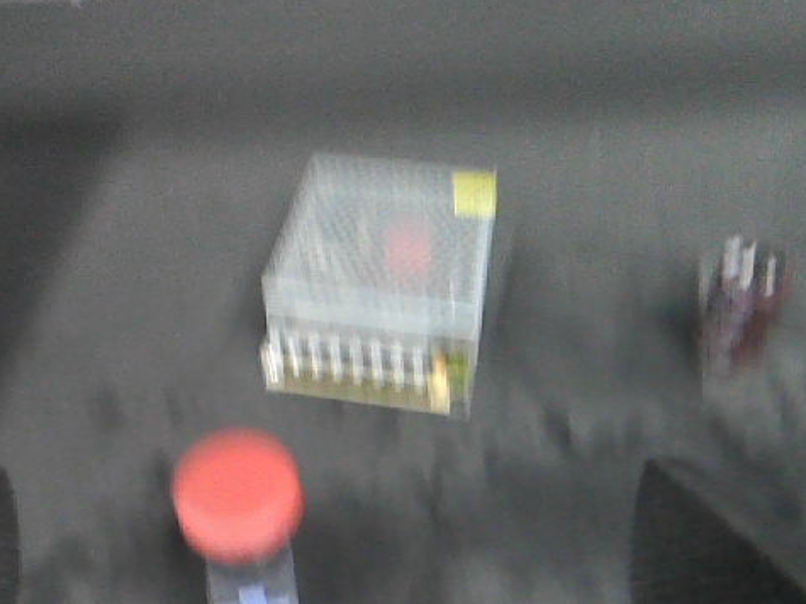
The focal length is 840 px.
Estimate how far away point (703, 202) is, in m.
0.496
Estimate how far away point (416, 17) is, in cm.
69.6
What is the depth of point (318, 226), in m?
0.426
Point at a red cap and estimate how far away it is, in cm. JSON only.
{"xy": [238, 497], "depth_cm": 26.3}
